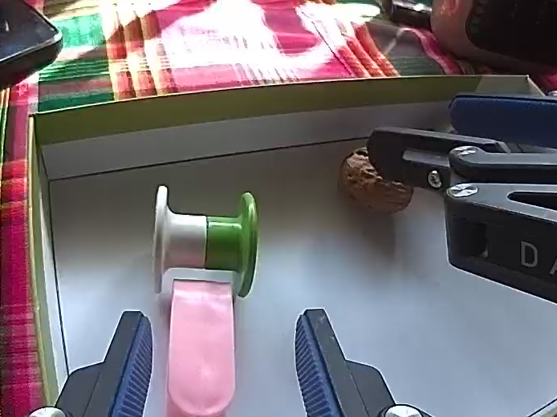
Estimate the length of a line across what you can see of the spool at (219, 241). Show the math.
Real size ≈ 3.0 cm
Edge pixels: (154, 238), (257, 244)
Size in the image = √((257 - 154)² + (244 - 238)²) = 103 px
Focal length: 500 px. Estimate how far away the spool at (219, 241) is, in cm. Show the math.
Depth = focal length × real size / size in the image = 500 × 3.0 / 103 = 14.6 cm
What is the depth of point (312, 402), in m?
0.097
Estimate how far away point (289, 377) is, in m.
0.147
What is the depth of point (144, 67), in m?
0.239
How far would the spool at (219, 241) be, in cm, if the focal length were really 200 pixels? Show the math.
Depth = focal length × real size / size in the image = 200 × 3.0 / 103 = 5.8 cm
